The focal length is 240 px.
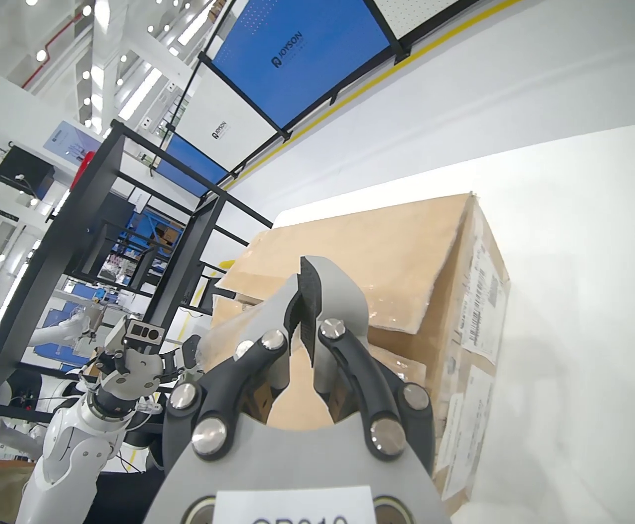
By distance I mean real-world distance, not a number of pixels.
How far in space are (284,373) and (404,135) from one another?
1.626 metres

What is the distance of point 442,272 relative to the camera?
15.7 centimetres

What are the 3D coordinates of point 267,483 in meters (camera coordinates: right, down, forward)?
(-0.010, 0.048, 0.049)

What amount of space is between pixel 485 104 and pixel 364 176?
692 mm

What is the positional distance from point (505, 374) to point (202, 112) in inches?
120.61

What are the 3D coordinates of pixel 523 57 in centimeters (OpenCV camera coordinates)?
(101.4, -97.1, 102.7)

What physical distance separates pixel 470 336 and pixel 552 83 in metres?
1.382

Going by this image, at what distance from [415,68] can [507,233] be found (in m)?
1.931

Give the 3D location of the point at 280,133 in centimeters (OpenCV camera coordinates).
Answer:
(-35.2, -131.3, 250.0)

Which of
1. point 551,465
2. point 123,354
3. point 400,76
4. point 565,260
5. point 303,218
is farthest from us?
point 400,76

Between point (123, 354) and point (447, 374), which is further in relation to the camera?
point (123, 354)

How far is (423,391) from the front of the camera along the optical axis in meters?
0.069

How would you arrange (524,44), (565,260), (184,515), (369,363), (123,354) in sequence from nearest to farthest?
(184,515) < (369,363) < (565,260) < (123,354) < (524,44)

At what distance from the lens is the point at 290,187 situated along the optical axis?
6.984 ft

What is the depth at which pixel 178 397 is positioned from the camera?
68 mm

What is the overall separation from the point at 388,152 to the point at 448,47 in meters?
0.855

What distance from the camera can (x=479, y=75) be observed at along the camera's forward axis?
118.1 cm

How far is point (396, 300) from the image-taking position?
0.149 metres

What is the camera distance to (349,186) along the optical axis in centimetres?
155.6

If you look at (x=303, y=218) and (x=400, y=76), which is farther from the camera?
(x=400, y=76)

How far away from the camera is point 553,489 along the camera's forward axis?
0.567ft

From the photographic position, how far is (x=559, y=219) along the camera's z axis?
0.806 ft

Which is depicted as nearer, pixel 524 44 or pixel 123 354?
pixel 123 354
